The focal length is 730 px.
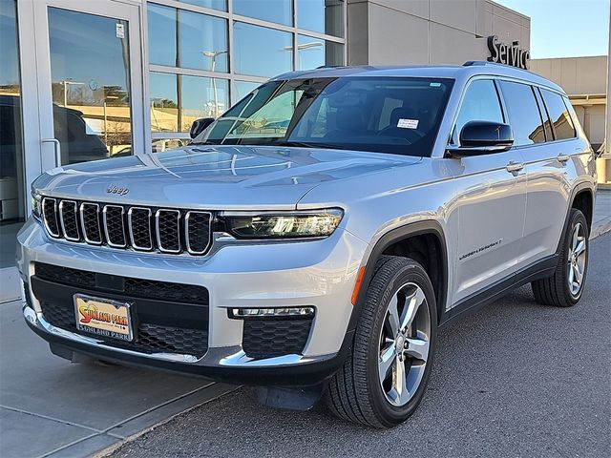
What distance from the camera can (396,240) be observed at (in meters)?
3.59

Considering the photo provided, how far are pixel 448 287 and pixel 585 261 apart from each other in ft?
10.3

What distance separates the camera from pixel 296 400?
11.0 feet

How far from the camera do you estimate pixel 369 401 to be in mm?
3490

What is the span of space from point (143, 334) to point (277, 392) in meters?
0.66

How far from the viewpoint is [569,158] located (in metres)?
6.13

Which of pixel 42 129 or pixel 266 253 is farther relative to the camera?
pixel 42 129

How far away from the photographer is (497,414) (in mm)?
3992

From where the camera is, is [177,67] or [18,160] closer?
[18,160]

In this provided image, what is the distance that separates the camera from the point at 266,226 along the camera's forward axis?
314 centimetres

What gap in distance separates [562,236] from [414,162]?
264 cm

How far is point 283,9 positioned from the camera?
37.0 feet

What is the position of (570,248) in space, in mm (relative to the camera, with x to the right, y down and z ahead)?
(2293, 169, 6355)

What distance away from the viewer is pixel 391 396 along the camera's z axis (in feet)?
12.4

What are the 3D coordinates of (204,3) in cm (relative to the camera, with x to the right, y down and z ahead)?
(-136, -304, 989)

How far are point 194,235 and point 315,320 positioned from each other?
64 cm

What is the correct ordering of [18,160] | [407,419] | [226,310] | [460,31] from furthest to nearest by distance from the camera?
[460,31] > [18,160] > [407,419] > [226,310]

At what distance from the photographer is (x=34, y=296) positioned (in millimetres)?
3670

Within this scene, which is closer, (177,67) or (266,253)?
(266,253)

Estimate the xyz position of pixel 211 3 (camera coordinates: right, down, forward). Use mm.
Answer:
(-1281, -3075, 10000)

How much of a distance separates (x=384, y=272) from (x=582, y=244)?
3849 millimetres

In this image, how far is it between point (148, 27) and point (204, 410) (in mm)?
6220

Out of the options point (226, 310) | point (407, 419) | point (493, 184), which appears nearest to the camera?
point (226, 310)
